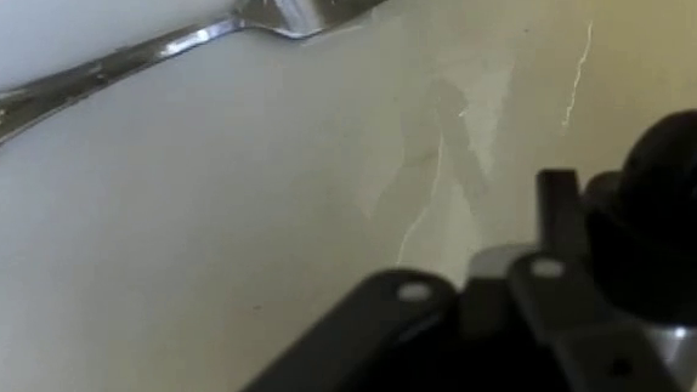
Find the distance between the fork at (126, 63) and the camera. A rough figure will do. approx. 29 centimetres
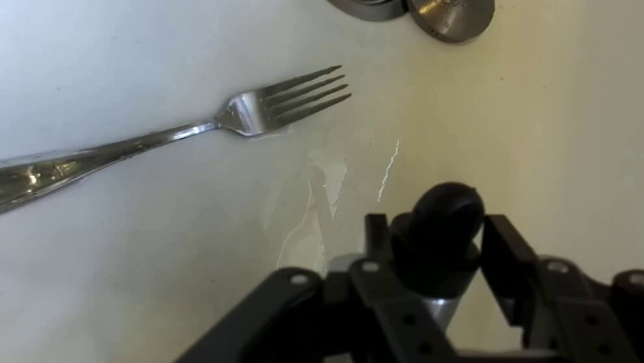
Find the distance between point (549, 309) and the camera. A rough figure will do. approx. 10 centimetres
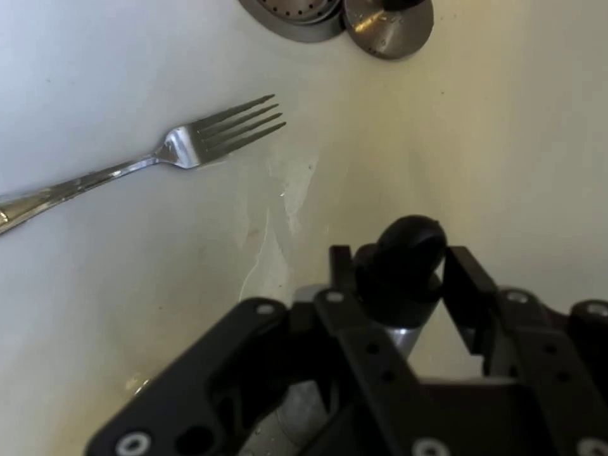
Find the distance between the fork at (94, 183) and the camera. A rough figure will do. approx. 27 centimetres
